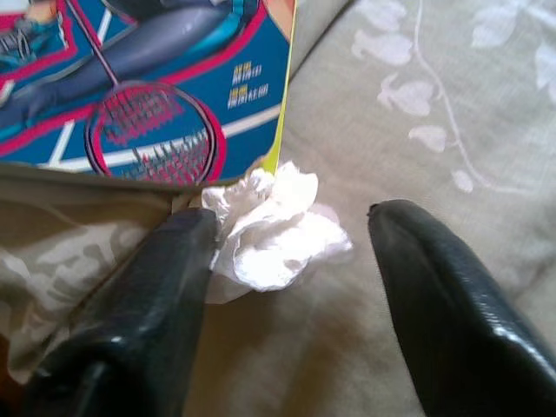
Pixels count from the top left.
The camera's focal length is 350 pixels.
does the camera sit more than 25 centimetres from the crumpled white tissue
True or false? False.
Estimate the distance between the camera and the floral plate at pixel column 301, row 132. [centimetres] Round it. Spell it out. Not found.
